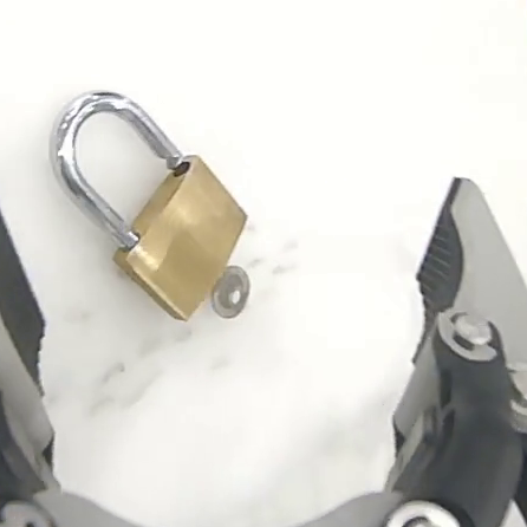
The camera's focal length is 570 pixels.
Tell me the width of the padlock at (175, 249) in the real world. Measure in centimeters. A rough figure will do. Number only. 4
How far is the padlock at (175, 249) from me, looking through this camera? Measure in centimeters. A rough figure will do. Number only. 18
